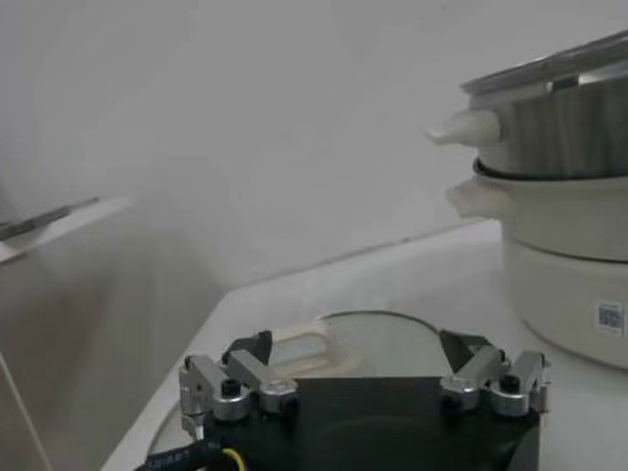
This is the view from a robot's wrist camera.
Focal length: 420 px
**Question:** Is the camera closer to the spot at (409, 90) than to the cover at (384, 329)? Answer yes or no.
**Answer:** no

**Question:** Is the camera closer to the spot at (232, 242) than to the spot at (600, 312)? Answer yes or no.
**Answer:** no

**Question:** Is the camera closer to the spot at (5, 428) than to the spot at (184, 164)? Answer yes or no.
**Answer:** no

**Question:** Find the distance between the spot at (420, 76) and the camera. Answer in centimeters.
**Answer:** about 62.1 cm

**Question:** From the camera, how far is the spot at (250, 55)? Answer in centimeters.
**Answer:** about 63.9 cm

